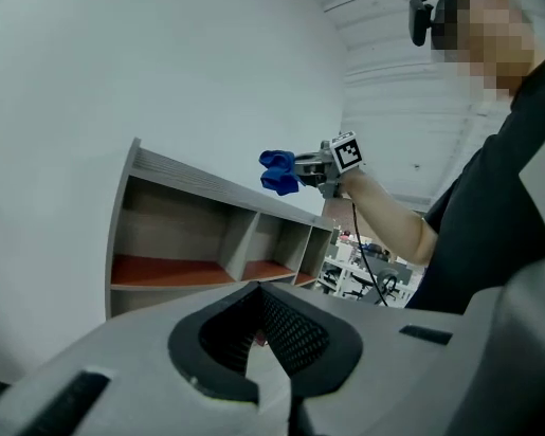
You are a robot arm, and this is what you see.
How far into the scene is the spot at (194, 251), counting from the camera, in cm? 45.0 cm
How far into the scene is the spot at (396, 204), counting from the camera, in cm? 33.7 cm
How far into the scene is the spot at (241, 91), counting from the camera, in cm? 43.6 cm
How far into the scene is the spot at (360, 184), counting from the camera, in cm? 35.5 cm
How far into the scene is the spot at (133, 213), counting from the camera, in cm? 30.6 cm
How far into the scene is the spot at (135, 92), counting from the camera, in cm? 23.5 cm
